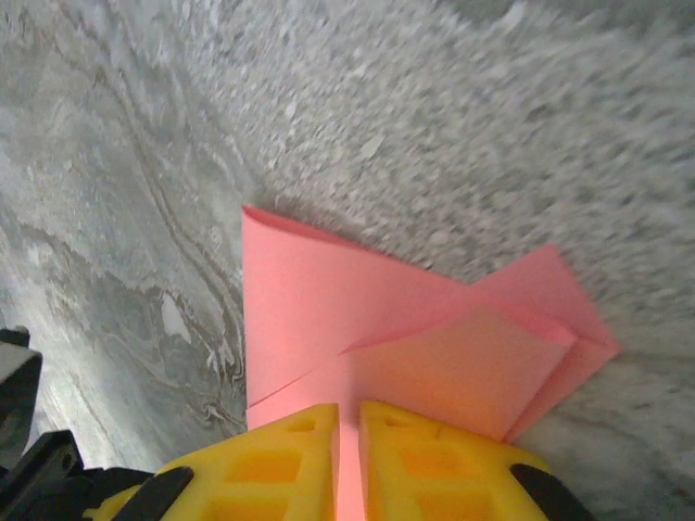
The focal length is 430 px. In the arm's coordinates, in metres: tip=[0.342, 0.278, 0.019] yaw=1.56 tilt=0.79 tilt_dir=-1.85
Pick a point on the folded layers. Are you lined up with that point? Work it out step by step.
Folded layers: pixel (326, 304)
Spot straight below the gripper: (357, 419)
Error right in the picture ≈ -0.008 m
Error up in the picture ≈ 0.026 m
Picture right, in the arm's axes = (cos(yaw), sin(yaw)) = (cos(1.56), sin(1.56)) = (0.011, 1.000)
Picture up, in the arm's axes = (-sin(yaw), cos(yaw)) = (-1.000, 0.011)
Move = error right × picture right + error up × picture up = -0.008 × (0.011, 1.000) + 0.026 × (-1.000, 0.011) = (-0.026, -0.008) m
New position = tip + move = (0.342, 0.278) + (-0.026, -0.008) = (0.316, 0.270) m
Distance to move = √((-0.026)² + (-0.008)²) = 0.027 m
Lined up (within 0.02 m)? 0.027 ≥ 0.02, so no
